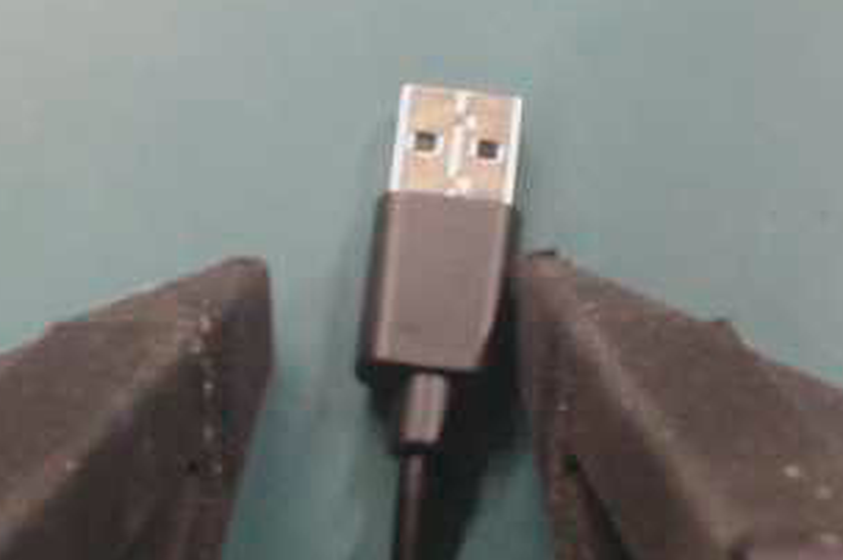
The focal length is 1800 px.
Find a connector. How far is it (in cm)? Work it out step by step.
Position in the image: (445, 220)
Opposite edges: (414, 450), (465, 93)
Apparent span = √((465 - 414)² + (450 - 93)²) = 361 px
True span ≈ 3.3 cm
Depth = focal length · true span / apparent span = 1800 · 3.3 / 361 = 16.5 cm
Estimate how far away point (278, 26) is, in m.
0.16
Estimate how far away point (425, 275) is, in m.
0.16
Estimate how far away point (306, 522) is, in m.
0.15
